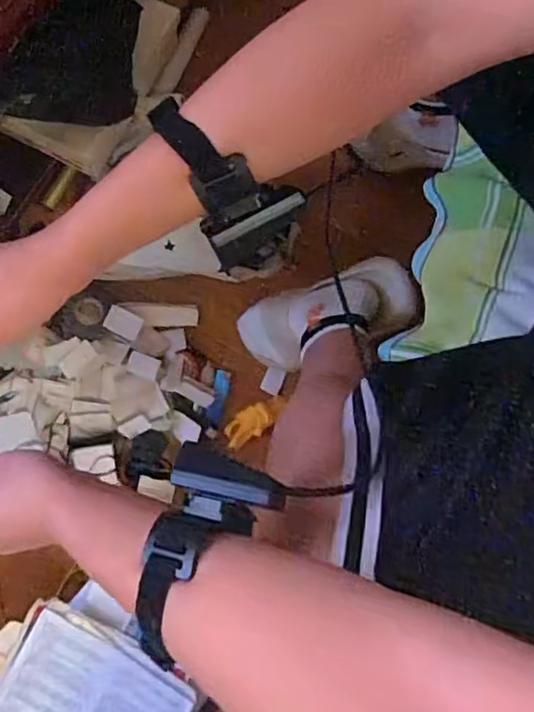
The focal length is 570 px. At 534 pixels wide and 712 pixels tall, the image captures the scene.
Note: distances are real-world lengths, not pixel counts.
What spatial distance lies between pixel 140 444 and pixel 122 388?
0.083 metres

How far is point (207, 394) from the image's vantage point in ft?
2.980

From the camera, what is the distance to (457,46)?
0.276 metres

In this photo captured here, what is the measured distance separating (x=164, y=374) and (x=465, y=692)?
66.1 centimetres

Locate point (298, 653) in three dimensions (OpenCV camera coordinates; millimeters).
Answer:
(9, 125, 318)

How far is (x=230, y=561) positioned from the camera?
351 mm

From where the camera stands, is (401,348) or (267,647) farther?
(401,348)

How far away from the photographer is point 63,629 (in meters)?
0.791

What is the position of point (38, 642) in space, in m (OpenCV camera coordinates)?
(-0.287, 0.323, 0.785)

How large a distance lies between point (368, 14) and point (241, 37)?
0.793 m

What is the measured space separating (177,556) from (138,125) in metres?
0.637

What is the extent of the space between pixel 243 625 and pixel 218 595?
0.018 metres

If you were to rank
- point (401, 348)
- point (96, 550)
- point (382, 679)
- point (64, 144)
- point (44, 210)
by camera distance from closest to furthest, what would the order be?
point (382, 679) < point (96, 550) < point (401, 348) < point (64, 144) < point (44, 210)

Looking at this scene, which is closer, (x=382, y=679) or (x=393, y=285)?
(x=382, y=679)

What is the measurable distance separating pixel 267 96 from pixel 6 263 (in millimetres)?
188

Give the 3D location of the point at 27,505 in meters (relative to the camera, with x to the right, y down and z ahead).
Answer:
(-0.171, 0.095, 0.422)

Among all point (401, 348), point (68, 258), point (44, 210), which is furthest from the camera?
point (44, 210)

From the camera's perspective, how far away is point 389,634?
1.005 feet

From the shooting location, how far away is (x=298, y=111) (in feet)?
0.990

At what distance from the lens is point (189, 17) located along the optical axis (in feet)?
2.866

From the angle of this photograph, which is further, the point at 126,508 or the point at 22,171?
the point at 22,171

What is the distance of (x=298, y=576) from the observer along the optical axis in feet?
1.110

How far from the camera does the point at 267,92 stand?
293 millimetres
